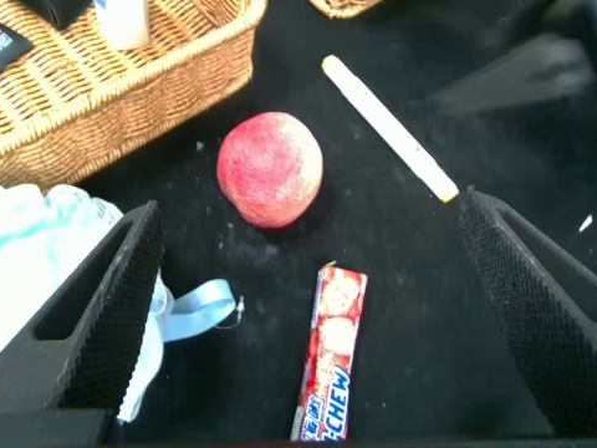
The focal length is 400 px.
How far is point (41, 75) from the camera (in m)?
0.29
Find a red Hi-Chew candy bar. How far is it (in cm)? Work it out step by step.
Pixel: (320, 418)
Edge pixels: (307, 352), (352, 358)
Span in the image = sqrt((352 - 307)**2 + (358 - 352)**2) = 45 px
True span ~ 2.7 cm
Depth = focal length * true span / span in the image = 400 * 2.7 / 45 = 24.0 cm
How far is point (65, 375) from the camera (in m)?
0.07
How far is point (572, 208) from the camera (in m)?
0.33
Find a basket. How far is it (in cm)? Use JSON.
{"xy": [82, 101], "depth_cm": 21.9}
